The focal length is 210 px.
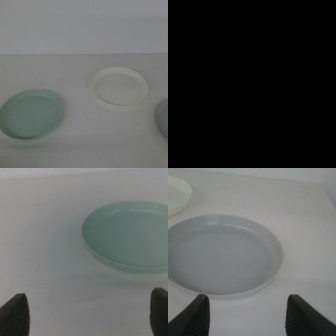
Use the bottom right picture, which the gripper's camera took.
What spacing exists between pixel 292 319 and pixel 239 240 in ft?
0.85

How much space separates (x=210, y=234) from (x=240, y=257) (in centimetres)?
7.5

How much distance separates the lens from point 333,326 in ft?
0.28

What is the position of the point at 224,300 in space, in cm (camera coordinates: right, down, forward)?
(-3.5, 6.1, 26.7)

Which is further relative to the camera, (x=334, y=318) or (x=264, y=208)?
(x=264, y=208)

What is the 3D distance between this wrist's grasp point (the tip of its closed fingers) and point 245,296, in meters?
0.16

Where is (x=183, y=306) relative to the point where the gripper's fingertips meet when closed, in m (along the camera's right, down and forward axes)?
(-0.083, 0.035, 0.135)

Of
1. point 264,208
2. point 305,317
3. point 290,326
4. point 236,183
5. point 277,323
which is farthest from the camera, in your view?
point 236,183

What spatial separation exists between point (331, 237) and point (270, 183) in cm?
24.1

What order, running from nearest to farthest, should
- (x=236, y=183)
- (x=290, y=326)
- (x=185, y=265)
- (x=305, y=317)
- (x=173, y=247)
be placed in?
(x=305, y=317) → (x=290, y=326) → (x=185, y=265) → (x=173, y=247) → (x=236, y=183)

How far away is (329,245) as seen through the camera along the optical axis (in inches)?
15.06

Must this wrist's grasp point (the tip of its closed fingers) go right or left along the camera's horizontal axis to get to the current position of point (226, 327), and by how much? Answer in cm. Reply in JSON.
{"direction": "left", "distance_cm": 2.7}

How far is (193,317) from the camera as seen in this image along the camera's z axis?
0.09 m

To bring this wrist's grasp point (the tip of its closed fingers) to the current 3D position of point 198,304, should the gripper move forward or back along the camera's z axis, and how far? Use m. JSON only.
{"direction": "back", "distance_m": 0.021}

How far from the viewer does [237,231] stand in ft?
1.24

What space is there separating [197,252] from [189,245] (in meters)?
0.02

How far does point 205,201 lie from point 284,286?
0.862 ft

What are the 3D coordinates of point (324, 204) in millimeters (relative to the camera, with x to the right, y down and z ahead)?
(170, -112, 508)

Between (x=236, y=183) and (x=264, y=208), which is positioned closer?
(x=264, y=208)

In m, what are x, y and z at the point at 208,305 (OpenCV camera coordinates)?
(-0.022, 0.028, 0.107)

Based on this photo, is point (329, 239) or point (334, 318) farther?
point (329, 239)

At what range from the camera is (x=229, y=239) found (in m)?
0.36

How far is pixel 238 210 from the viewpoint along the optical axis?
0.43 m

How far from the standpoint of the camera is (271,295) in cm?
28.2

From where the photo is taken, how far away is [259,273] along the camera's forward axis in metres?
0.31

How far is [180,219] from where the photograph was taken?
15.23 inches

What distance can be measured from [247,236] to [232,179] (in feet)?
0.82
